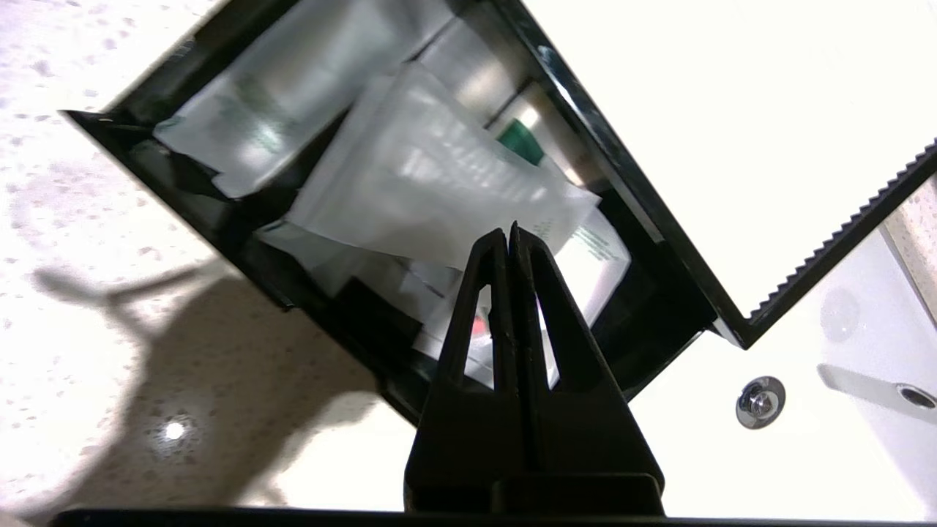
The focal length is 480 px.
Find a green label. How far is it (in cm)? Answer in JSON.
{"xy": [522, 141], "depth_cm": 18.4}
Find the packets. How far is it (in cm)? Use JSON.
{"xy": [432, 176], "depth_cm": 16.9}
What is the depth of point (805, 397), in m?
0.47
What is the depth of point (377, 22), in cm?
17.3
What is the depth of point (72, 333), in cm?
19.8
